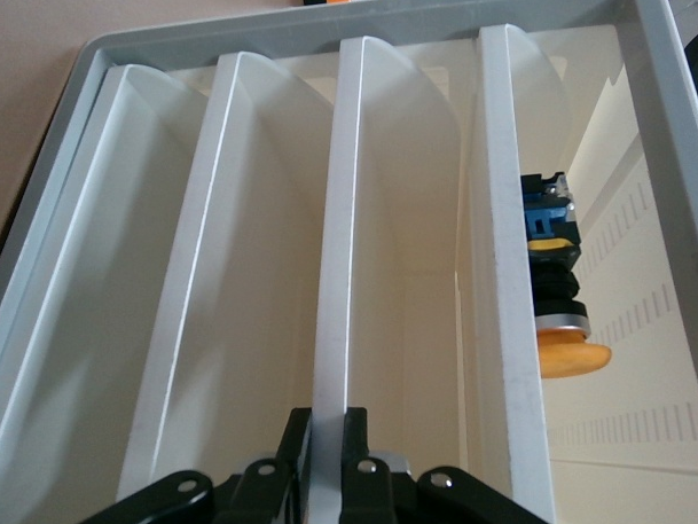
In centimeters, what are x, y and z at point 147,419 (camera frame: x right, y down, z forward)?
(-7.0, 5.4, 15.3)

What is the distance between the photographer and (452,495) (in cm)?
10.2

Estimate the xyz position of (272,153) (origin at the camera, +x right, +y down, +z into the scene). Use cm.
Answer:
(-4.5, -6.4, 26.4)

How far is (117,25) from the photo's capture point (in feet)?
0.88

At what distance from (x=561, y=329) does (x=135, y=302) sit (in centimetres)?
20.3

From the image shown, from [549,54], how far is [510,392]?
171 millimetres

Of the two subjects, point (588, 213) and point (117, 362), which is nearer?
point (117, 362)

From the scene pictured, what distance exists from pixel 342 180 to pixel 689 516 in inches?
7.17

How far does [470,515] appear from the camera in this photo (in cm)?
9.5

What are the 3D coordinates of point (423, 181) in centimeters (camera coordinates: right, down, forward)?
(4.9, -5.3, 29.1)

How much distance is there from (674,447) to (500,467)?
0.08m

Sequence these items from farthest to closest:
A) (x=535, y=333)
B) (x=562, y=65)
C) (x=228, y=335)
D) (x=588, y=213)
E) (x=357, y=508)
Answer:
(x=588, y=213)
(x=562, y=65)
(x=228, y=335)
(x=535, y=333)
(x=357, y=508)

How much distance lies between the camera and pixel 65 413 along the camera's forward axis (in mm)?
190

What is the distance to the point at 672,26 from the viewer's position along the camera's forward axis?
17.7 cm

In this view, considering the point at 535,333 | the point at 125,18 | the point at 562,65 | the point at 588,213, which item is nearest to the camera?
the point at 535,333

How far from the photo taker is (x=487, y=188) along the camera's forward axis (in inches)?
6.84

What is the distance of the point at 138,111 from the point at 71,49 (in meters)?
0.04

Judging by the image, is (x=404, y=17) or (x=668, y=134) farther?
(x=404, y=17)

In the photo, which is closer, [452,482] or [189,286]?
[452,482]

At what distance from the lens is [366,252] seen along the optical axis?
20.1 centimetres

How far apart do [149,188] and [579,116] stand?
240 millimetres

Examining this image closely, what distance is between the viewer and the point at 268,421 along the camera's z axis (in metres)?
0.23

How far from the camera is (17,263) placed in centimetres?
18.4
